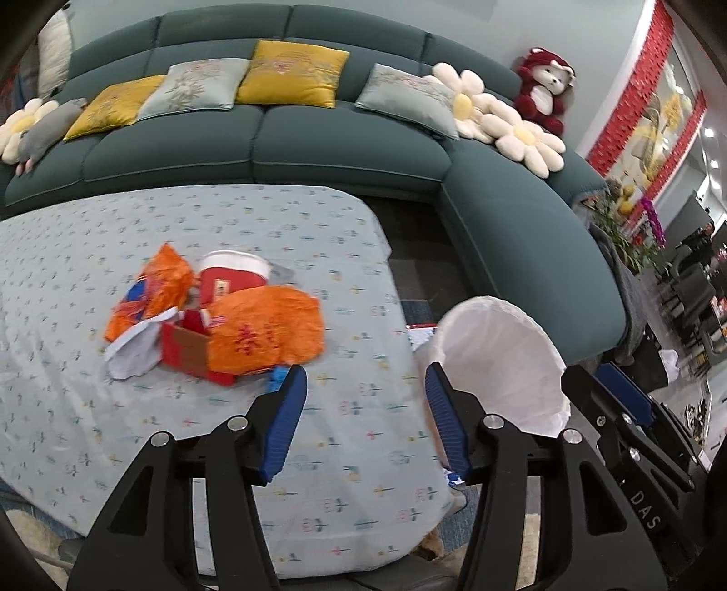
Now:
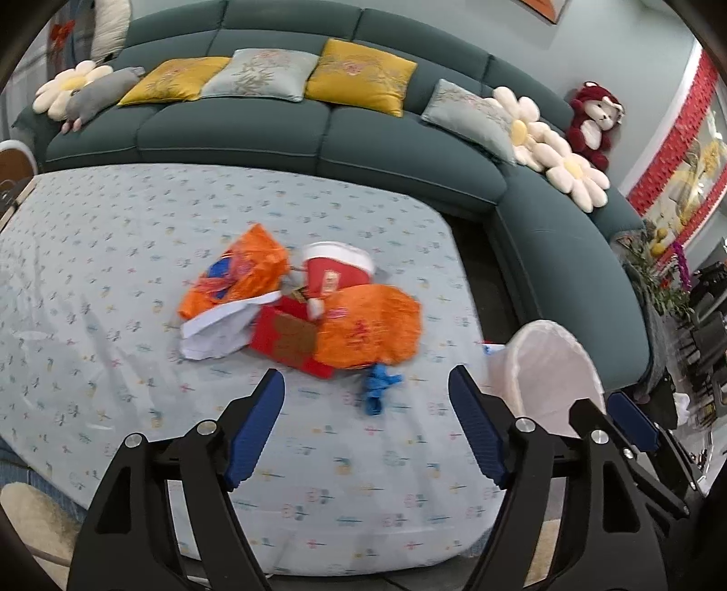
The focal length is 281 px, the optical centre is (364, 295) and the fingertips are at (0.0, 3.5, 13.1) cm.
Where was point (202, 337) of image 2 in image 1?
[123, 358]
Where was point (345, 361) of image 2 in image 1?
[238, 367]
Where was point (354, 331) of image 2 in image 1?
[239, 337]
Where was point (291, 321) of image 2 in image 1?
[186, 334]
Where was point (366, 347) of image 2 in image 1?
[259, 351]
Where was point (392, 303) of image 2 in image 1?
[286, 302]
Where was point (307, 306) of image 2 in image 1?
[201, 317]
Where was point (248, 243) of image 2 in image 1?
[159, 263]
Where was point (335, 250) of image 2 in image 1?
[223, 258]
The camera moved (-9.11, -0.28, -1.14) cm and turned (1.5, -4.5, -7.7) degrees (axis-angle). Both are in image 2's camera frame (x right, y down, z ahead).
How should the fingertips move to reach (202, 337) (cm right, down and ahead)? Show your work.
Same point in image 1: (123, 358)
Lens distortion: too large to triangulate
Depth ~ 24.4 cm
Right of the camera ~ -16.1 cm
Down from the camera ~ 4.2 cm
Offset = (right, down, depth) - fingertips = (-16.1, 4.2, 24.4) - (0.0, 3.5, 13.1) = (-16.1, 0.7, 11.3) cm
Between the fingers? no
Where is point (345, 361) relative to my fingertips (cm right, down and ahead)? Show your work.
Same point in image 1: (238, 367)
Lens distortion: too large to triangulate
Depth ~ 26.1 cm
Right of the camera = (x - centre x) * depth / focal length = (345 - 364) * 26.1 / 281 = -1.8 cm
Down from the camera = (y - centre y) * depth / focal length = (361 - 295) * 26.1 / 281 = 6.1 cm
Offset = (right, down, depth) - fingertips = (-1.8, 6.1, 26.1) - (0.0, 3.5, 13.1) = (-1.8, 2.6, 13.0) cm
Between the fingers? no
